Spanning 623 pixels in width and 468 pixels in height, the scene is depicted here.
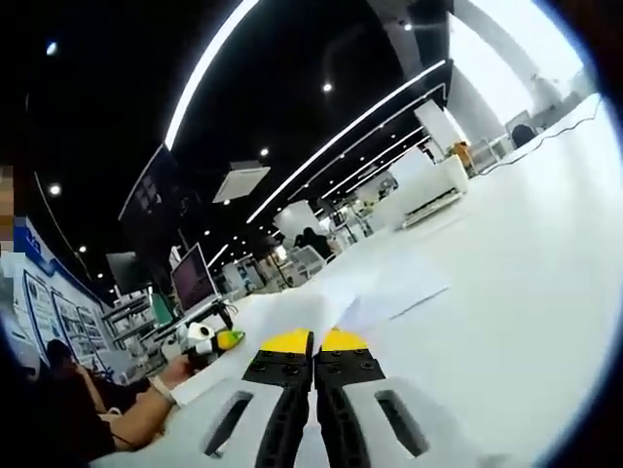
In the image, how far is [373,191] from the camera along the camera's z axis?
531.0 centimetres

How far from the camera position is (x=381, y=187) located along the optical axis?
5252 mm

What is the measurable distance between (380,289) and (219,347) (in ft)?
1.009

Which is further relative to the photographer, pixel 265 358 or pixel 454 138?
pixel 454 138

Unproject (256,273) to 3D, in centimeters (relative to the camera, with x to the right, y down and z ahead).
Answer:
(-139.0, 90.3, 495.9)

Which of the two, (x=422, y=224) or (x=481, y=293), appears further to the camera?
(x=422, y=224)

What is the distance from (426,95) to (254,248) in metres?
6.092

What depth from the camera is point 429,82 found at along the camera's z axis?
3.335 meters

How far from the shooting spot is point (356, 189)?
5.451 metres

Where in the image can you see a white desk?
(526, 253)

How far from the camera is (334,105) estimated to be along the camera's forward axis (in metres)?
3.189

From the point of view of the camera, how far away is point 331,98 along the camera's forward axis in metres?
2.984

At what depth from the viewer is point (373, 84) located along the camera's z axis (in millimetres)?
2949

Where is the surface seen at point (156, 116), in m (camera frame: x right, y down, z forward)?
(-1.727, -1.339, 1.476)

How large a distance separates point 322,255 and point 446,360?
10.572 ft

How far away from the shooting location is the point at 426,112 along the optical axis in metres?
4.116

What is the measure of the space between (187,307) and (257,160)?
10.942 ft
